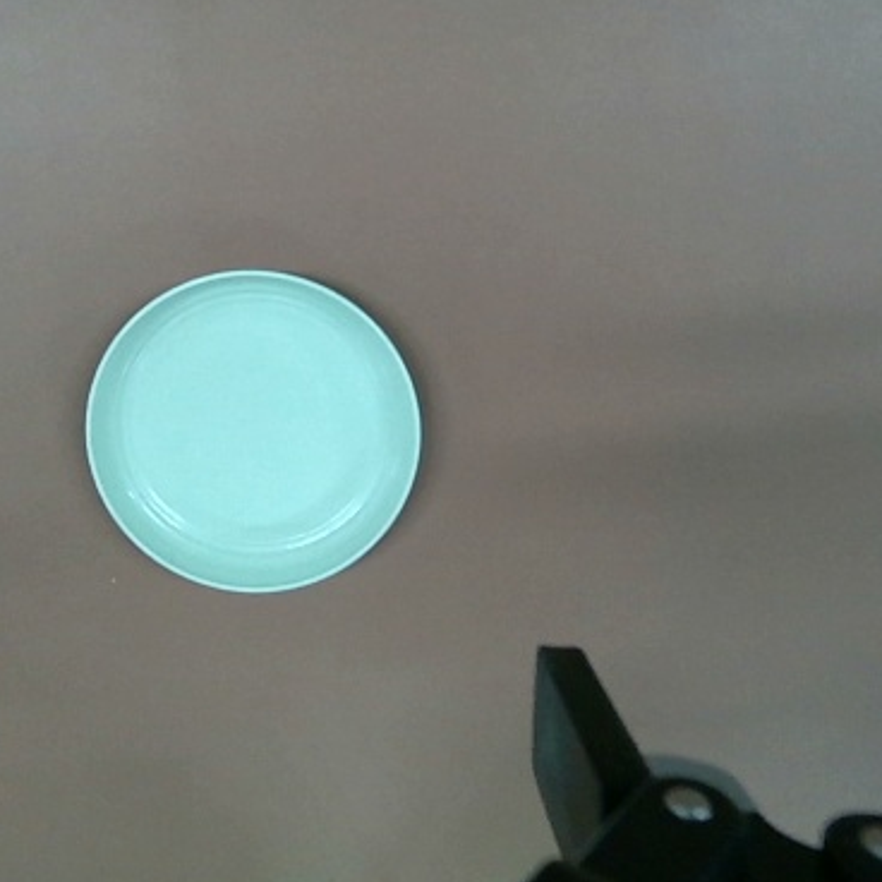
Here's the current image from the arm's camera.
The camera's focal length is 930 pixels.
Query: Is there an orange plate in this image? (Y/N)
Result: N
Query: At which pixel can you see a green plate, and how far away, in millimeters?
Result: 252,432, 571 mm
